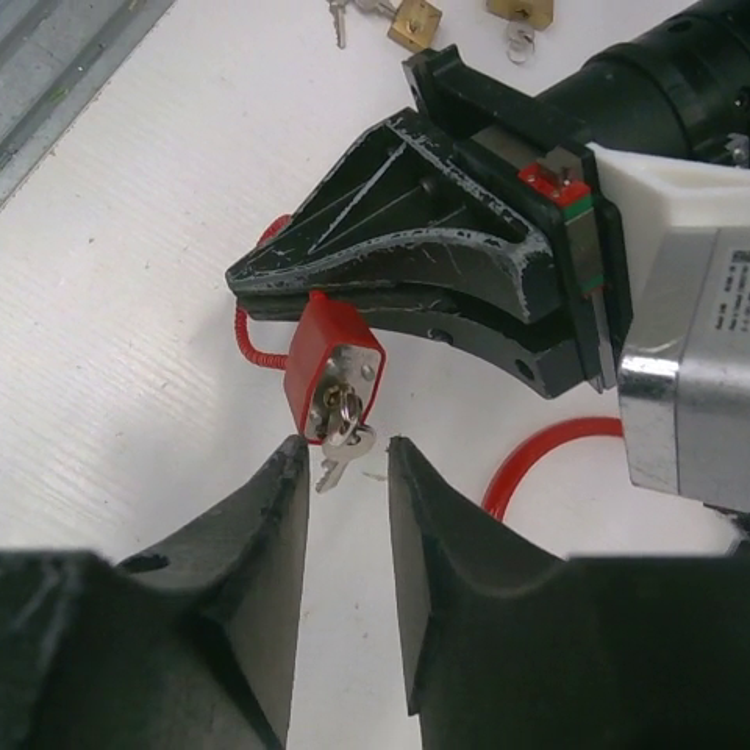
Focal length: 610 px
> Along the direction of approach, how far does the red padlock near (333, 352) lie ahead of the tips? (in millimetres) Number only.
26
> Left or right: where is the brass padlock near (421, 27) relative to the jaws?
right
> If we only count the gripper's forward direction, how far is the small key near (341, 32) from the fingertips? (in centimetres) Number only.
30.5
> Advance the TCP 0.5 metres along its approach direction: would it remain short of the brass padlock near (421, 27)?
Nope.
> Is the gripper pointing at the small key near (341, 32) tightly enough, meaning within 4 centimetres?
Yep.
